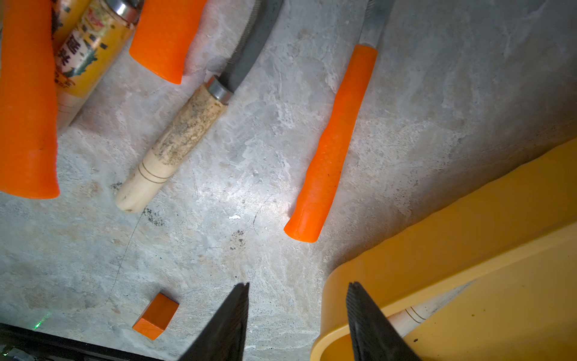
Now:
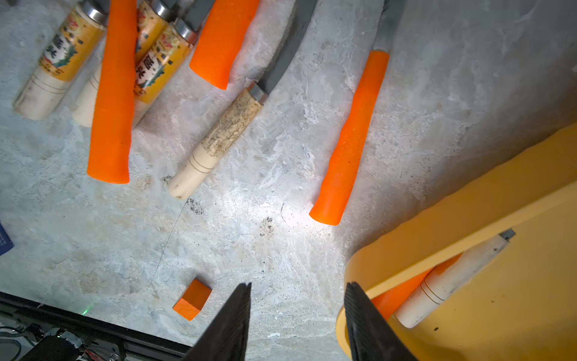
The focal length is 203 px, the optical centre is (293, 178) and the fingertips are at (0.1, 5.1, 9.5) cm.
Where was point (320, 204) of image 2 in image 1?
[296, 220]
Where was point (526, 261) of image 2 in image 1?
[510, 279]
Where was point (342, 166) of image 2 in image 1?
[320, 180]
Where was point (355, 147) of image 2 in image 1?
[335, 159]
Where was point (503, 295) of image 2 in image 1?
[484, 309]
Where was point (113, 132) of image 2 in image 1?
[27, 135]
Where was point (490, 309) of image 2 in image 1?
[470, 322]
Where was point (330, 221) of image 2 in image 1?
[307, 238]
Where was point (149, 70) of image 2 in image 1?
[76, 55]
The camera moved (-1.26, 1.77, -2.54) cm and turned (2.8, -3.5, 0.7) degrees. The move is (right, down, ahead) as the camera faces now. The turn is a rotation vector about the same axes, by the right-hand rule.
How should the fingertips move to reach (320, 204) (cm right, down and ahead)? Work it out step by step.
Same point in image 1: (296, 220)
Lens distortion: small
Corrected for the turn = (296, 220) rotated by (-2.8, 3.5, -0.7) degrees = (309, 230)
Shift in y = 230 - 204 = 26 px
Pixels from centre = 230 - 178 = 52 px
Depth = (focal length · move down - pixels from centre · move ahead) / shift = (203 · 1.77 - 52 · (-2.54)) / 26 = (359.31 - (-132.08)) / 26 = 491.39 / 26 = 18.9 cm
Right of the camera = (x - centre x) · depth / focal length = (320 - 293) · 18.9 / 203 = 2.5 cm
Down from the camera = (y - centre y) · depth / focal length = (204 - 178) · 18.9 / 203 = 2.4 cm
From the fingertips = (right, down, depth) - fingertips = (2.5, 2.4, 18.9) - (0.1, 5.1, 9.5) = (2.4, -2.7, 9.4) cm
Between the fingers? no
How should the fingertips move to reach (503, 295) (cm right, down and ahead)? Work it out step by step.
Same point in image 1: (484, 309)
Lens distortion: small
Corrected for the turn = (484, 309) rotated by (-2.8, 3.5, -0.7) degrees = (518, 330)
Shift in y = 330 - 295 = 35 px
Pixels from centre = 330 - 178 = 152 px
Depth = (focal length · move down - pixels from centre · move ahead) / shift = (203 · 1.77 - 152 · (-2.54)) / 35 = (359.31 - (-386.08)) / 35 = 745.39 / 35 = 21.3 cm
Right of the camera ≈ 22.1 cm
Down from the camera ≈ 11.5 cm
From the fingertips = (right, down, depth) - fingertips = (22.1, 11.5, 21.3) - (0.1, 5.1, 9.5) = (22.0, 6.4, 11.8) cm
Between the fingers? no
